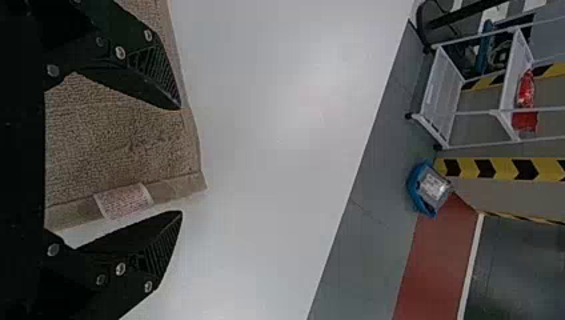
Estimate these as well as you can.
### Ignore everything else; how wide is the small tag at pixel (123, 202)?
around 0.7in

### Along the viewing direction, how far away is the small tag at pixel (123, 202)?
around 7.1in

